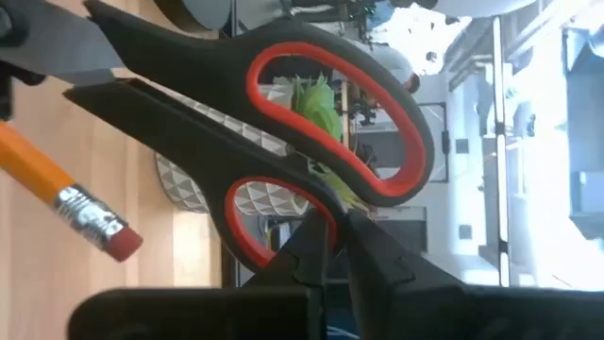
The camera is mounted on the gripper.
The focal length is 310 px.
Prompt: Determine the distance from point (456, 179) to point (518, 90). Use meters. Round it. Number only.
Response: 1.0

Prompt: Identify the one closer to the camera: point (161, 223) or point (528, 141).
Response: point (161, 223)

Prompt: Let me check the distance from point (534, 251) to point (587, 227). Use meters. Round it. Number only.
Response: 0.5

